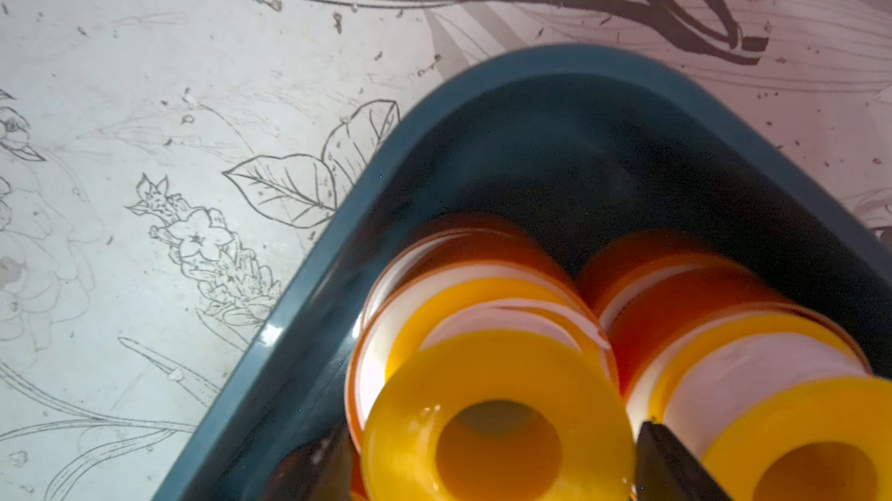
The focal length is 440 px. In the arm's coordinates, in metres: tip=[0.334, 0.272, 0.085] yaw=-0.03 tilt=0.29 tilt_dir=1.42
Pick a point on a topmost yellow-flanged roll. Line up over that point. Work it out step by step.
Topmost yellow-flanged roll: pixel (421, 470)
Where the gripper would land: (497, 454)
Error right in the image ≈ -0.014 m
Error up in the image ≈ 0.006 m (as if seen from straight overhead; perspective puts the point's pixel below the landing spot)
Image right, in the arm's axes = (cos(yaw), sin(yaw)) = (cos(-0.03), sin(-0.03)) = (1.000, -0.030)
Image up, in the arm's axes = (-sin(yaw), cos(yaw)) = (0.030, 1.000)
Move = error right × image right + error up × image up = -0.014 × (1.000, -0.030) + 0.006 × (0.030, 1.000) = (-0.014, 0.006) m
Target = tip + move = (0.334, 0.272) + (-0.014, 0.006) = (0.320, 0.278) m
Length of the move = √((-0.014)² + 0.006²) = 0.015 m
Lined up before the move (within 0.02 m)? 0.015 < 0.02, so yes
